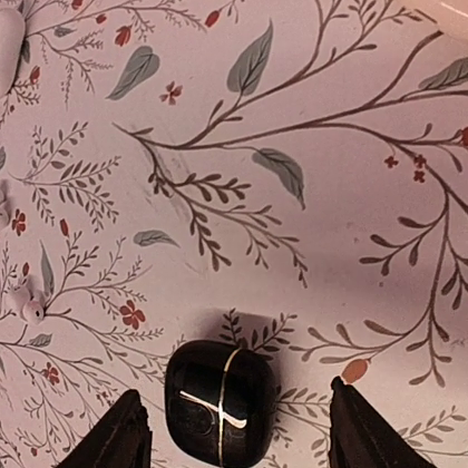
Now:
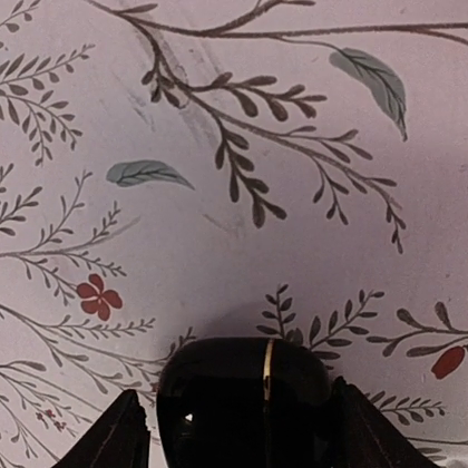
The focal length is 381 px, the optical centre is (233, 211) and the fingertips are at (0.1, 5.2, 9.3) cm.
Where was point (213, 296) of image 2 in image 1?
[194, 314]
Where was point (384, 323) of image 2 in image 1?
[300, 337]
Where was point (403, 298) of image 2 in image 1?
[311, 319]
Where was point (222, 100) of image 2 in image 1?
[191, 191]
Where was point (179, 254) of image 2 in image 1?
[174, 288]
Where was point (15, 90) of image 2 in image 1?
[79, 184]
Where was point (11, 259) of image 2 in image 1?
[82, 290]
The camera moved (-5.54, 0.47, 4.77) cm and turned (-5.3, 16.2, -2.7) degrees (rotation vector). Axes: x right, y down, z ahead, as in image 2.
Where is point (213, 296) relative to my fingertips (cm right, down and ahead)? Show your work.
Same point in image 1: (194, 314)
Lens distortion: small
Corrected for the turn = (194, 314) rotated by (5.3, -16.2, 2.7) degrees = (76, 278)
Disparity in x = 76 - 213 = -137 px
Pixels from centre = 76 - 233 = -157 px
Depth = (focal length * move right - pixels from centre * move ahead) / disparity = (381 * (-5.54) - (-157) * 4.77) / (-137) = (-2110.74 - (-748.89)) / (-137) = -1361.85 / (-137) = 9.9 cm
Right of the camera = (x - centre x) * depth / focal length = (213 - 233) * 9.9 / 381 = -0.5 cm
Down from the camera = (y - centre y) * depth / focal length = (296 - 211) * 9.9 / 381 = 2.2 cm
From the fingertips = (right, down, depth) - fingertips = (-0.5, 2.2, 9.9) - (0.1, 5.2, 9.3) = (-0.6, -3.0, 0.6) cm
Is that point where the fingertips would close? no
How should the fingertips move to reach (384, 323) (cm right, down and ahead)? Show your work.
Same point in image 1: (300, 337)
Lens distortion: large, but it mostly cancels out here
Corrected for the turn = (300, 337) rotated by (5.3, -16.2, 2.7) degrees = (186, 298)
Disparity in x = 186 - 384 = -198 px
Pixels from centre = 186 - 233 = -47 px
Depth = (focal length * move right - pixels from centre * move ahead) / disparity = (381 * (-5.54) - (-47) * 4.77) / (-198) = (-2110.74 - (-224.19)) / (-198) = -1886.55 / (-198) = 9.5 cm
Right of the camera ≈ 4.2 cm
Down from the camera ≈ 3.1 cm
From the fingertips = (right, down, depth) - fingertips = (4.2, 3.1, 9.5) - (0.1, 5.2, 9.3) = (4.1, -2.1, 0.2) cm
Is that point where the fingertips would close? maybe
